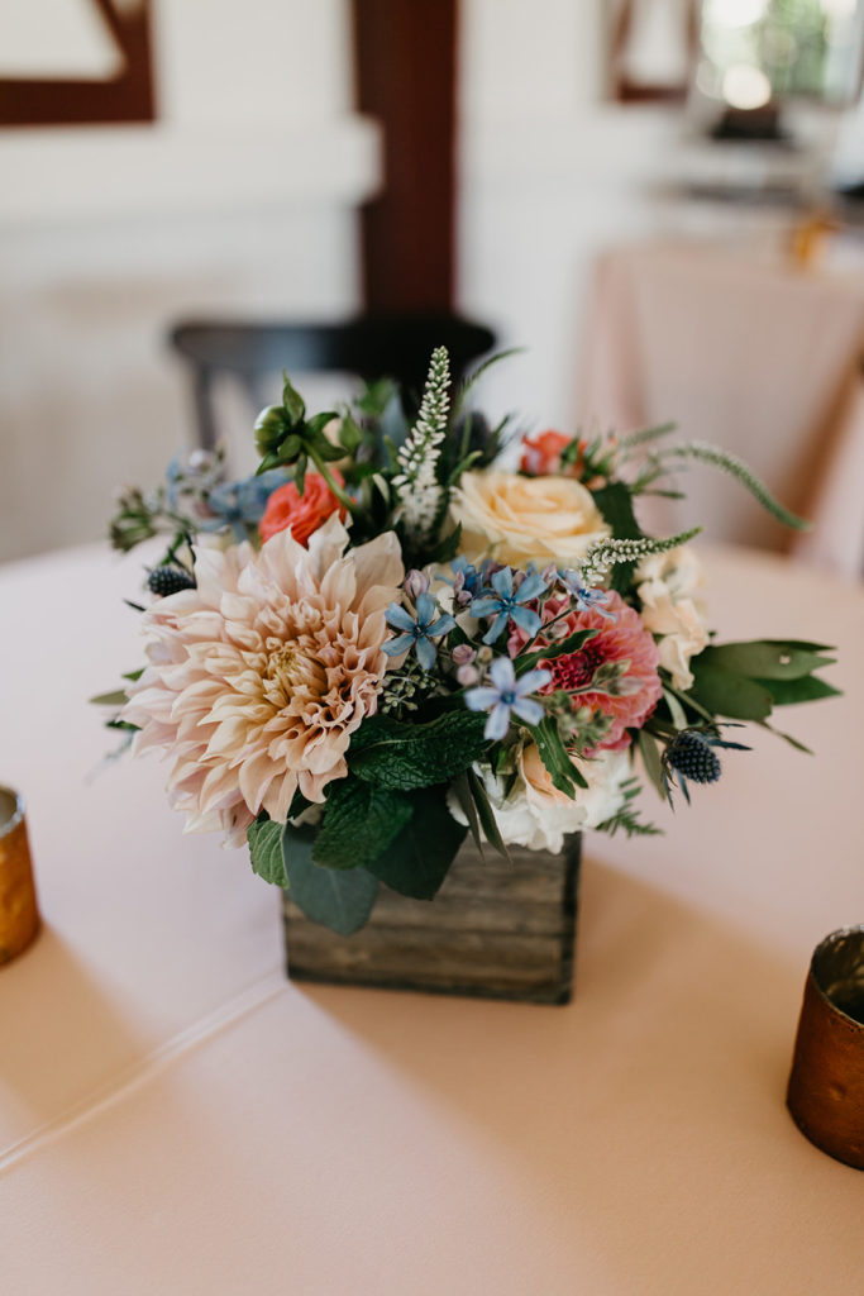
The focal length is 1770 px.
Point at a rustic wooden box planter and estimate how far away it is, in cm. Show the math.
Pixel: (457, 933)
Opposite edges: (289, 959), (574, 913)
Size in the image = √((574 − 289)² + (959 − 913)²) = 289 px
Actual size ≈ 13.7 cm
Depth = focal length × actual size / size in the image = 1770 × 13.7 / 289 = 83.9 cm
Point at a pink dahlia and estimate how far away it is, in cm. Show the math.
Pixel: (266, 671)
Opposite edges: (180, 809), (345, 532)
Size in the image = √((345 − 180)² + (809 − 532)²) = 322 px
Actual size ≈ 13.6 cm
Depth = focal length × actual size / size in the image = 1770 × 13.6 / 322 = 74.8 cm
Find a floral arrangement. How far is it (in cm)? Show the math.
Pixel: (430, 644)
Opposite edges: (104, 696), (829, 649)
Size in the image = √((829 − 104)² + (696 − 649)²) = 727 px
Actual size ≈ 31.3 cm
Depth = focal length × actual size / size in the image = 1770 × 31.3 / 727 = 76.2 cm
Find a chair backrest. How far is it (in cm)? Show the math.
Pixel: (319, 353)
Opposite edges: (190, 363), (492, 337)
Size in the image = √((492 − 190)² + (363 − 337)²) = 303 px
Actual size ≈ 32.1 cm
Depth = focal length × actual size / size in the image = 1770 × 32.1 / 303 = 187.5 cm
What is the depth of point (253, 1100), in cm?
79.1
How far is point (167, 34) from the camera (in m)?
2.223
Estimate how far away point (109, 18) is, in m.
2.091
